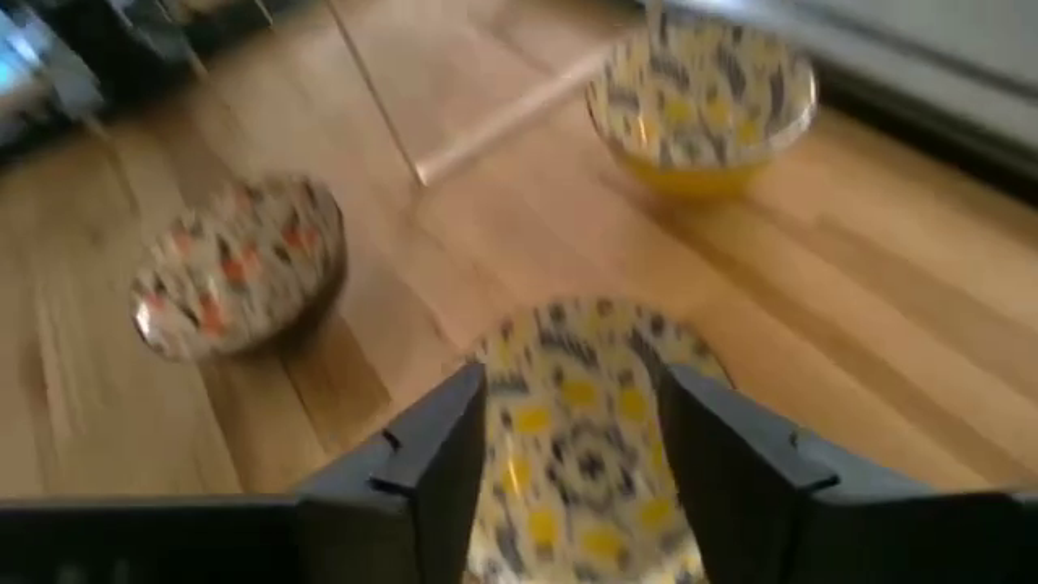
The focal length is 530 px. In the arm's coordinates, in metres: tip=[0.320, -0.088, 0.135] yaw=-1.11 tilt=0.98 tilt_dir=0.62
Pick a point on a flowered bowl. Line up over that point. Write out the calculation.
Flowered bowl: pixel (247, 258)
Going straight down, the gripper lands at: (634, 523)
Error right in the image ≈ -0.220 m
Error up in the image ≈ 0.157 m
Image right, in the arm's axes = (cos(yaw), sin(yaw)) = (cos(-1.11), sin(-1.11)) = (0.445, -0.896)
Image up, in the arm's axes = (-sin(yaw), cos(yaw)) = (0.896, 0.445)
Move = error right * image right + error up * image up = -0.220 * (0.445, -0.896) + 0.157 * (0.896, 0.445) = (0.043, 0.267) m
Goal = tip + move = (0.320, -0.088) + (0.043, 0.267) = (0.363, 0.179) m
Distance to move = sqrt(0.043^2 + 0.267^2) = 0.270 m
Lined up before the move (within 0.02 m)? 0.270 >= 0.02, so no
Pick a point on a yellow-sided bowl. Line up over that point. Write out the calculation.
Yellow-sided bowl: pixel (701, 96)
Going straight down, the gripper lands at: (634, 523)
Error right in the image ≈ 0.072 m
Error up in the image ≈ 0.243 m
Image right, in the arm's axes = (cos(yaw), sin(yaw)) = (cos(-1.11), sin(-1.11)) = (0.445, -0.896)
Image up, in the arm's axes = (-sin(yaw), cos(yaw)) = (0.896, 0.445)
Move = error right * image right + error up * image up = 0.072 * (0.445, -0.896) + 0.243 * (0.896, 0.445) = (0.250, 0.044) m
Goal = tip + move = (0.320, -0.088) + (0.250, 0.044) = (0.570, -0.044) m
Distance to move = sqrt(0.250^2 + 0.044^2) = 0.254 m
Lined up before the move (within 0.02 m)? 0.254 >= 0.02, so no
